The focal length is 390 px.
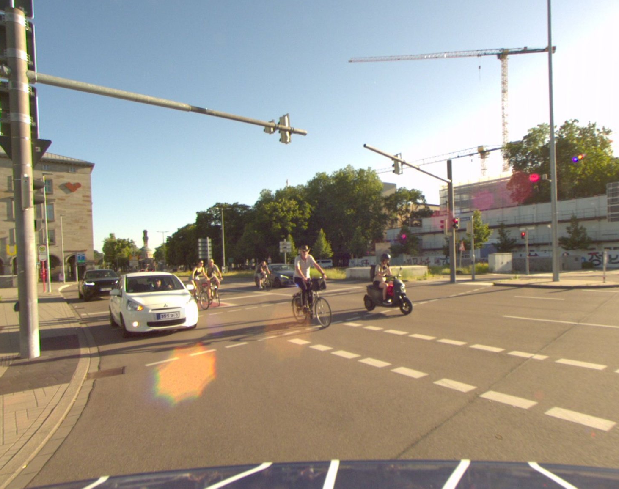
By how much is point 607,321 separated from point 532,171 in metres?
59.5

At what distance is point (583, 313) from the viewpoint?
30.2 ft

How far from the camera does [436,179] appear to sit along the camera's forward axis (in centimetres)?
1831

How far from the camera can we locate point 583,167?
56.5 m

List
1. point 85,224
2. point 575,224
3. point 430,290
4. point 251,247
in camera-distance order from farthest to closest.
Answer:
point 251,247
point 85,224
point 575,224
point 430,290

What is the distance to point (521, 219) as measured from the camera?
5221 centimetres

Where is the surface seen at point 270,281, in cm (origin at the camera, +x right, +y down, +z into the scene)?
(-197, 200, 2036)

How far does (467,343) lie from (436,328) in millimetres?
1467

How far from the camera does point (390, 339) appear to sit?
7.50 meters

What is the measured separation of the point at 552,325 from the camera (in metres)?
8.00

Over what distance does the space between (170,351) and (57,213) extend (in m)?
71.0

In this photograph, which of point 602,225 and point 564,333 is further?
point 602,225

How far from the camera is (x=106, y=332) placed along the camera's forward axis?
10.9 meters

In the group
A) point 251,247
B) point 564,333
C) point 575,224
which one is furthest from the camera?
point 251,247

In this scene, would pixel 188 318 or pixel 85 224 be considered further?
pixel 85 224

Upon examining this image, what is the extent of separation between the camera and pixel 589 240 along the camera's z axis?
42081 mm

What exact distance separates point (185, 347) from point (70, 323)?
6.78 meters

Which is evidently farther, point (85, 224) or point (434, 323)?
point (85, 224)

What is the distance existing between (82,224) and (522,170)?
73.7 meters

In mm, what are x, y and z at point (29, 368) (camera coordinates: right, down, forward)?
(-4899, 2208, 7028)

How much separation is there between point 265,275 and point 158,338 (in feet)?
37.2

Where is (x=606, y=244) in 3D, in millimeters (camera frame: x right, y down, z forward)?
(35508, 17, 43580)

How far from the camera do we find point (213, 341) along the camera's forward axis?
8.57 meters
